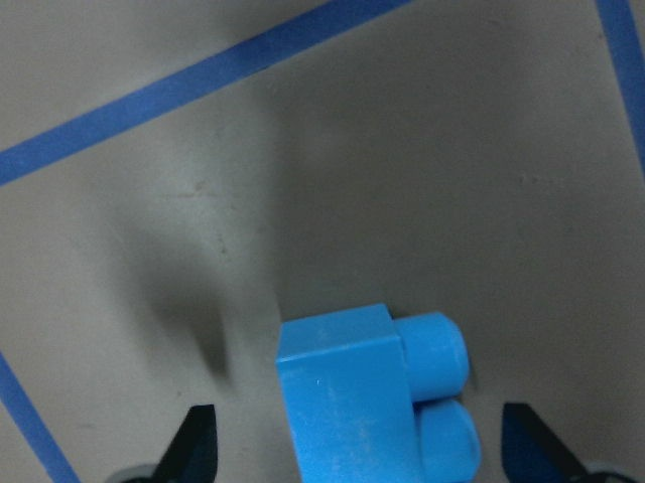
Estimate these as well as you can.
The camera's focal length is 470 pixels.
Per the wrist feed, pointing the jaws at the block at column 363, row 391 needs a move up.
